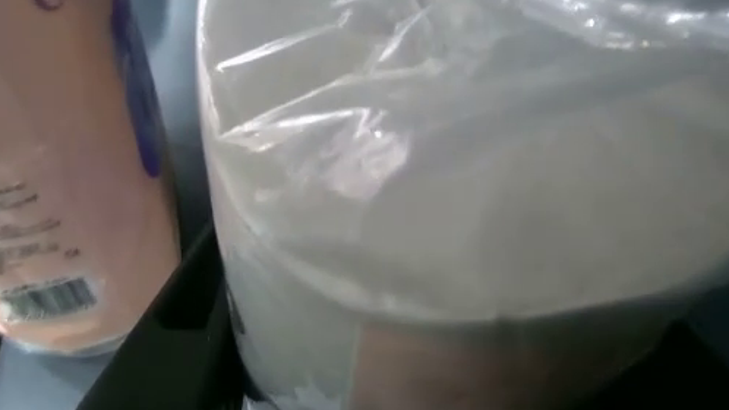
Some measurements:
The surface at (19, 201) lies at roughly 14.8 cm from the camera.
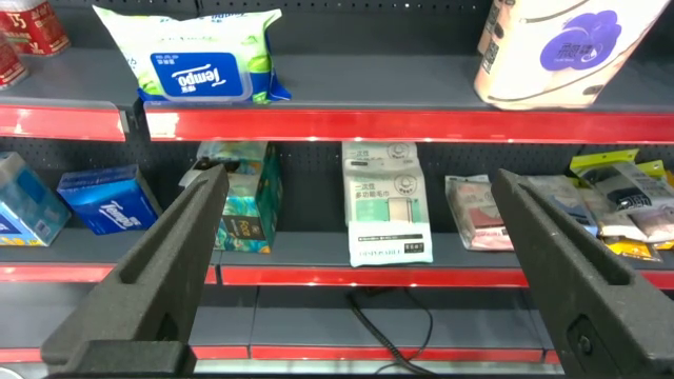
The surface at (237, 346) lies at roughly 96.0 cm from the camera.
